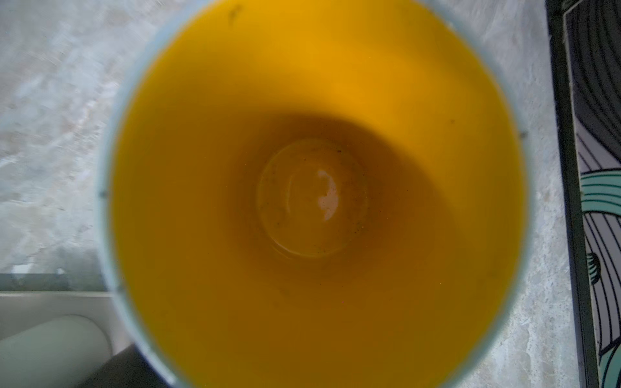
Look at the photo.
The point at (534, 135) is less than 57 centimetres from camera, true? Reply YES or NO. YES.
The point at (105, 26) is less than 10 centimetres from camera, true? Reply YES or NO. NO.
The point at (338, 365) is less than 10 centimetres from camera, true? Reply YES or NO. YES.
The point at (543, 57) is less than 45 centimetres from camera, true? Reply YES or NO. YES.
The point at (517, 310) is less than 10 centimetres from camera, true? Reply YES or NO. NO.
